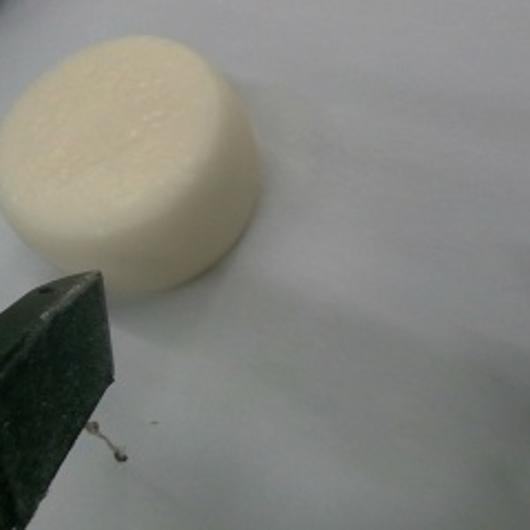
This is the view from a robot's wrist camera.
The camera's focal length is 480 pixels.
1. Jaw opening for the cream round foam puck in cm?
6.7
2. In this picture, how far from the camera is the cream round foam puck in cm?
11.0
